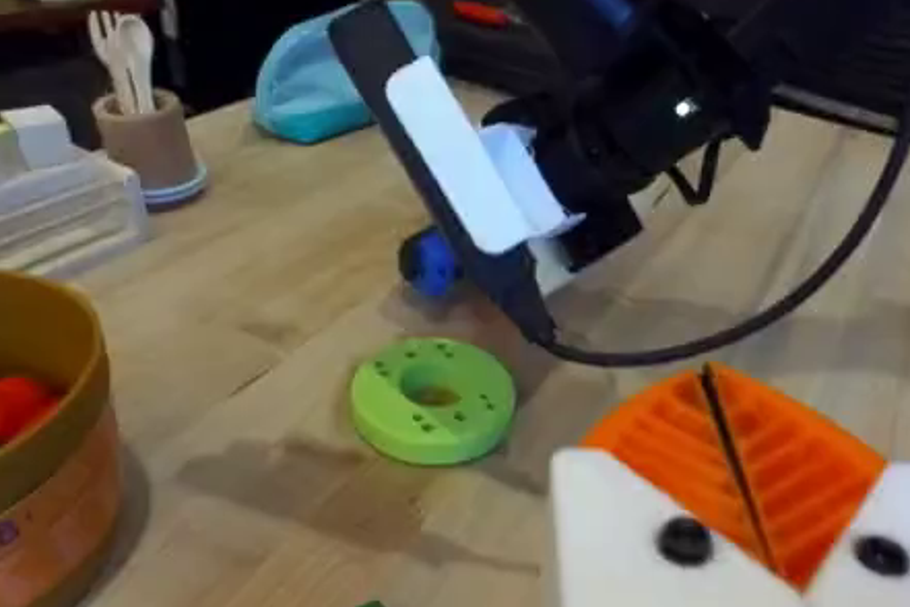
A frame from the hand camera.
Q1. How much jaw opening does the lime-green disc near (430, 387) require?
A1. 86 mm.

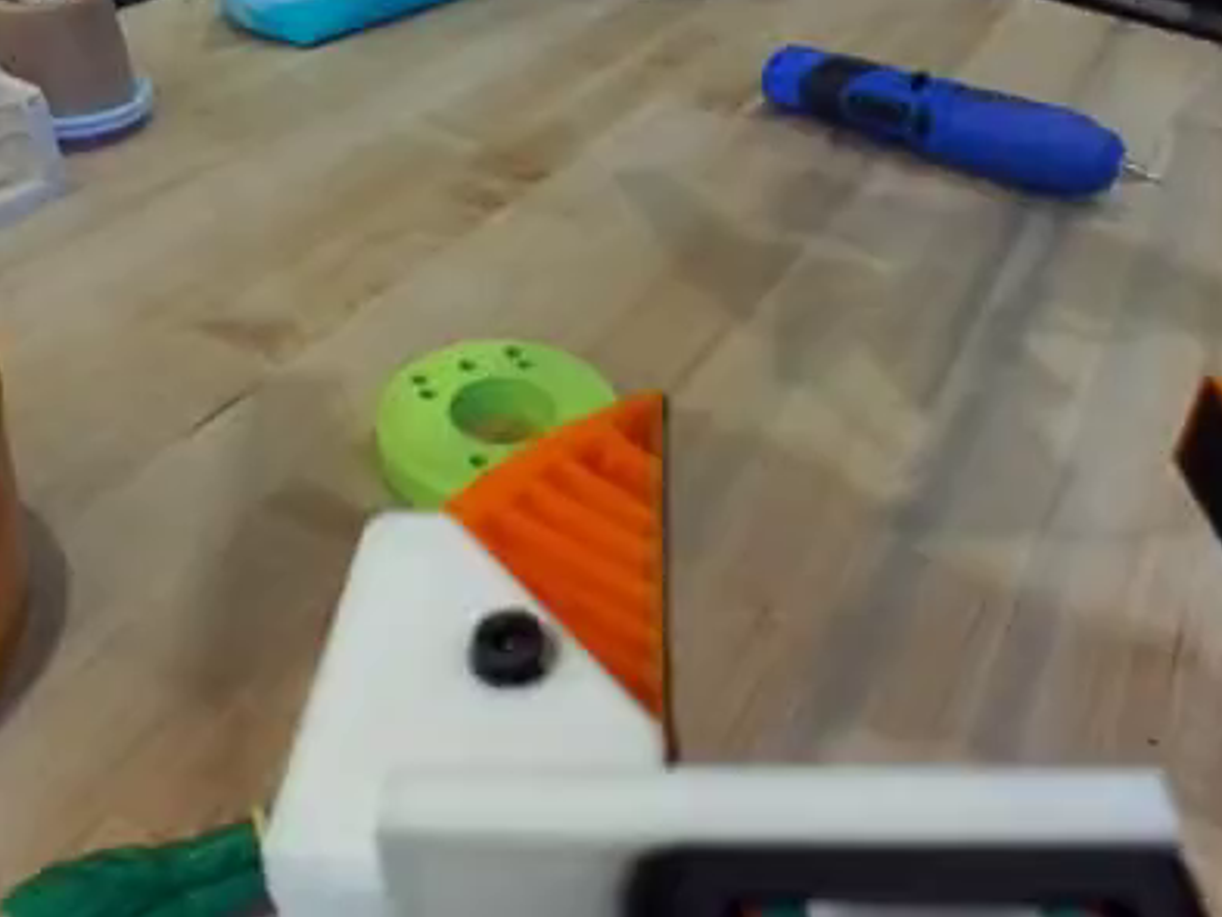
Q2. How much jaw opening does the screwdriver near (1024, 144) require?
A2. 43 mm.

